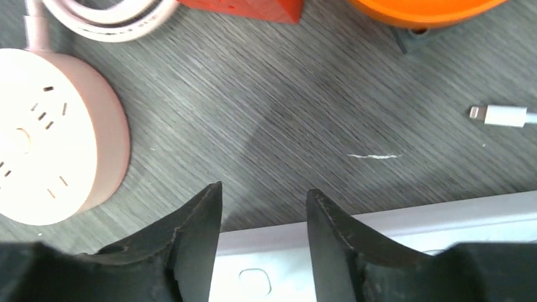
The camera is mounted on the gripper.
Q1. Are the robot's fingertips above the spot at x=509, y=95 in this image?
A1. no

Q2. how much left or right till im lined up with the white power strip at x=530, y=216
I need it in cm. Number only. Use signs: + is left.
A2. -10.7

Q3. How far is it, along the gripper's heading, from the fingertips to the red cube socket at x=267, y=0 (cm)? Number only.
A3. 3.7

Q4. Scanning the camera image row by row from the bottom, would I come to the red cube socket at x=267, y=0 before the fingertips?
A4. no

